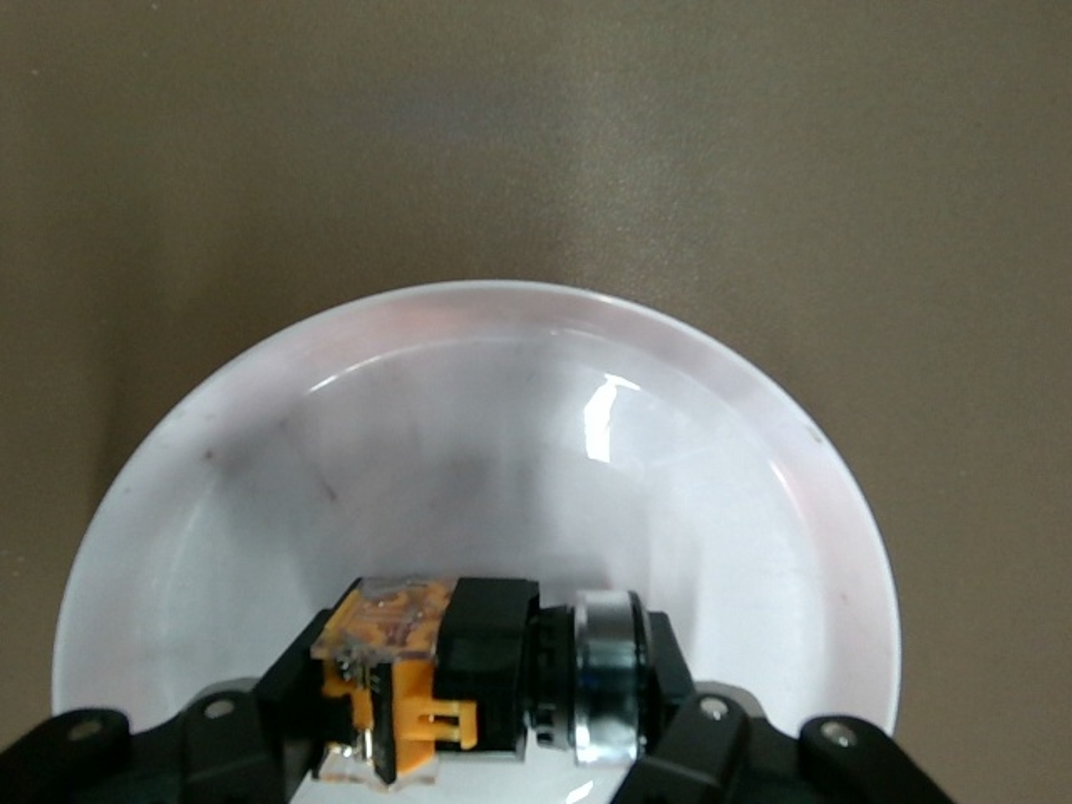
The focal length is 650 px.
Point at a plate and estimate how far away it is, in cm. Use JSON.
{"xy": [560, 436], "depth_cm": 15.0}
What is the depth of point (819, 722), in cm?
10.6
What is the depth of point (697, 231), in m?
0.149
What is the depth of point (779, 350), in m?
0.154
